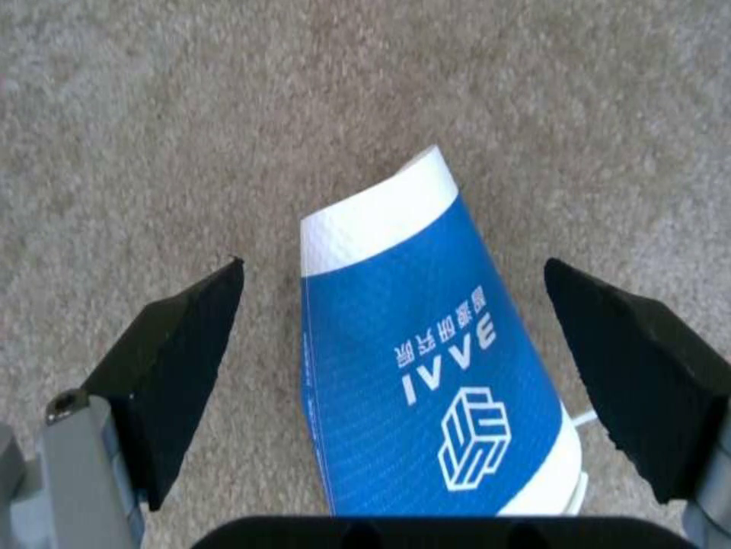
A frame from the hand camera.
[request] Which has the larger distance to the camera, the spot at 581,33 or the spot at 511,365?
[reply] The spot at 581,33
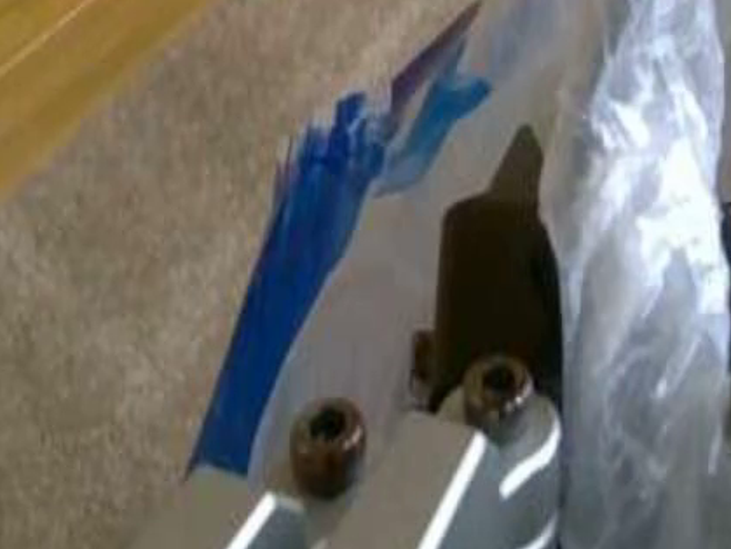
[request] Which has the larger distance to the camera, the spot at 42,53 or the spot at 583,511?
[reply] The spot at 42,53
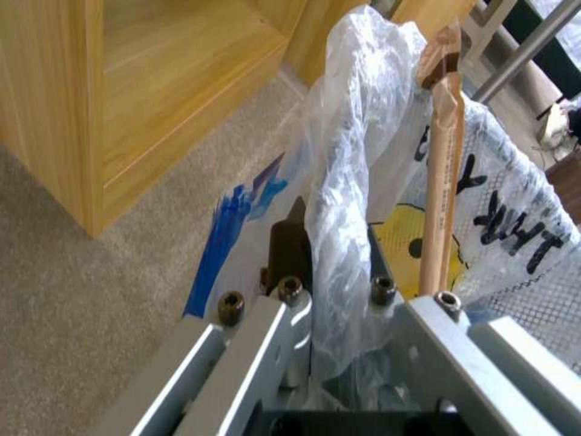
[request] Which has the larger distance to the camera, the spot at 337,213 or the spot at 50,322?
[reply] The spot at 50,322
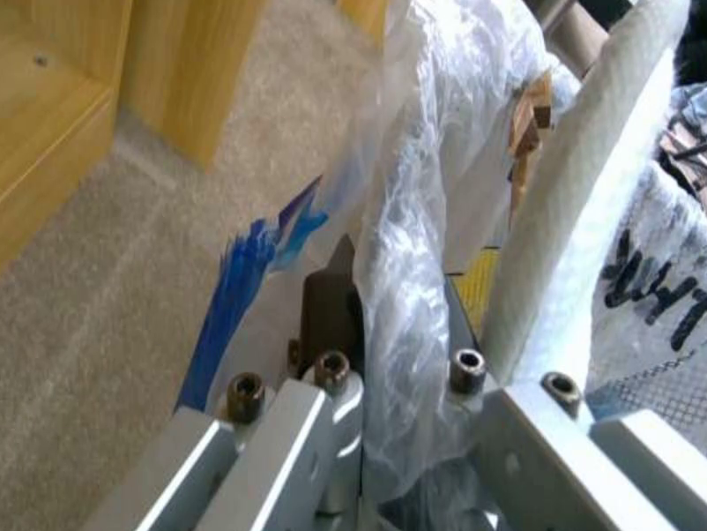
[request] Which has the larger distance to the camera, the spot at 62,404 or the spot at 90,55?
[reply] The spot at 90,55
